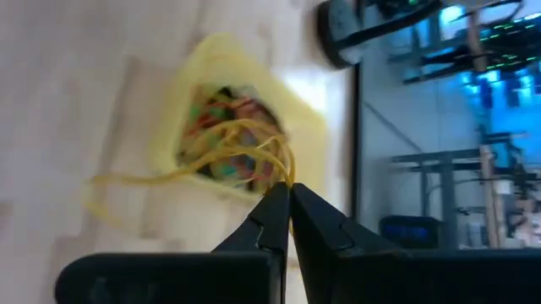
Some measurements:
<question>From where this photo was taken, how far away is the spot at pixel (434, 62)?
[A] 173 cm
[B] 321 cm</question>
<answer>B</answer>
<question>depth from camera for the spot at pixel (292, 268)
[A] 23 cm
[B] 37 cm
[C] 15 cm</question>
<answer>B</answer>
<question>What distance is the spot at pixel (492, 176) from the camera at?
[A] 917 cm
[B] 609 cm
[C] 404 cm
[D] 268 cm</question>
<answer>D</answer>
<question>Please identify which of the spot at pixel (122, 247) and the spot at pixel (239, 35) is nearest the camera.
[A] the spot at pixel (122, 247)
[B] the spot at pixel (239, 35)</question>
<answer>A</answer>
